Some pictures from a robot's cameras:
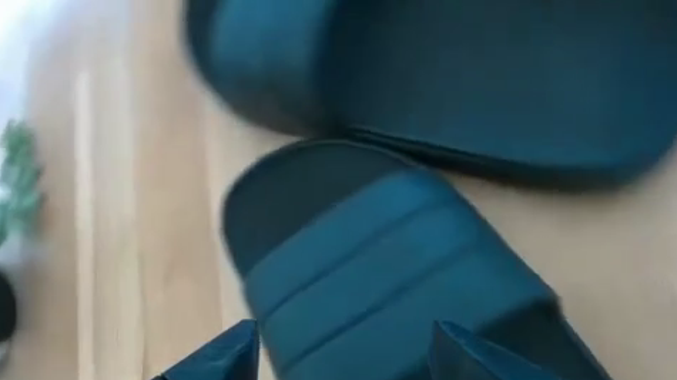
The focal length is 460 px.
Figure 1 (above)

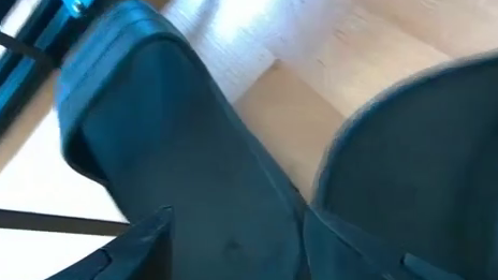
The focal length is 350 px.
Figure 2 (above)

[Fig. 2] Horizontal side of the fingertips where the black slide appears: left
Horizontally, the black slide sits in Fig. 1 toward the right.
